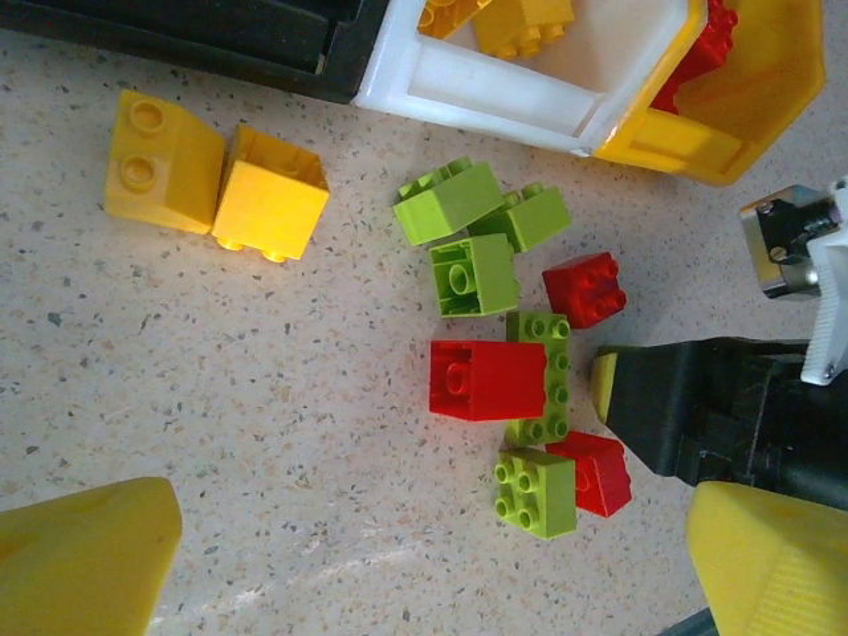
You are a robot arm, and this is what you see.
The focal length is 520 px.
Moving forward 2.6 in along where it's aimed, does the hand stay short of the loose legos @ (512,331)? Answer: Yes
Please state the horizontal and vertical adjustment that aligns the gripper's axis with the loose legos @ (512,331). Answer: 3.8 cm right and 4.6 cm down
